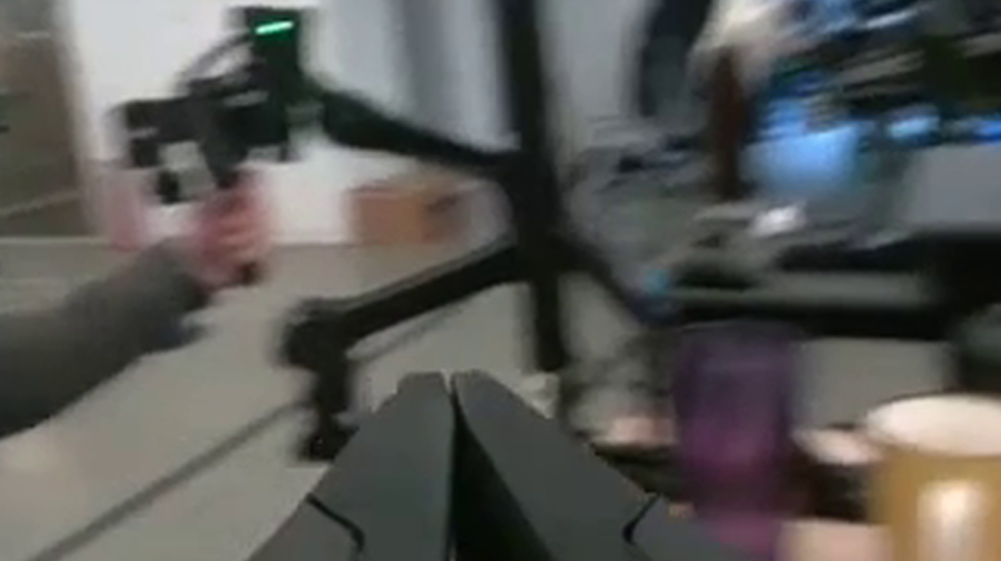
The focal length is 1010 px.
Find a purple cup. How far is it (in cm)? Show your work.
Pixel: (732, 361)
Opposite edges: (680, 446), (791, 446)
Size in the image = 791 − 680 = 111 px
Actual size ≈ 6.2 cm
Distance = focal length × actual size / size in the image = 1010 × 6.2 / 111 = 56.4 cm
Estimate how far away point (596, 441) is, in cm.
90.8
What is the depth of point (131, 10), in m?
5.735
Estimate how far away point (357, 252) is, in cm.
565.2
